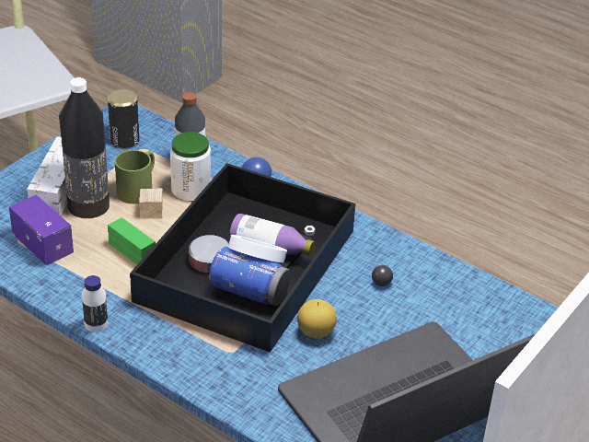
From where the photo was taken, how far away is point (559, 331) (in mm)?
1748

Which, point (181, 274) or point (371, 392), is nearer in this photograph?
point (371, 392)

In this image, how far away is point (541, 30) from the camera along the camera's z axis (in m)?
4.72

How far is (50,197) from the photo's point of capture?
2.53 m

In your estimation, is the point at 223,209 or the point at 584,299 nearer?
the point at 584,299

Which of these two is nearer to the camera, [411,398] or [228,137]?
[411,398]

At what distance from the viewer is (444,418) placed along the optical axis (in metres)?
2.08

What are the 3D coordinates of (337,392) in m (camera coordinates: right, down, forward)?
(0.077, 0.308, 2.194)

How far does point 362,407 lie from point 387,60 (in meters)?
2.53

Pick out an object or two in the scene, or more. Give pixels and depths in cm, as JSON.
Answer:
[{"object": "can", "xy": [204, 251], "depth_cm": 244.0}]

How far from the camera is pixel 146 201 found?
8.351ft

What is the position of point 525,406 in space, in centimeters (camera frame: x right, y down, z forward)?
(33.4, 26.8, 176.6)

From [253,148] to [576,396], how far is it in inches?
85.37

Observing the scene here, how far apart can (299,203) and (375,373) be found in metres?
0.49

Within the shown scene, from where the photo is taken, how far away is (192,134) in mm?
2592

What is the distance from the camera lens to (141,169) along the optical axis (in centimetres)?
256.0

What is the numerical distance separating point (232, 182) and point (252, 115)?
1.59m

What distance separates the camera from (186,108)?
2.61 metres
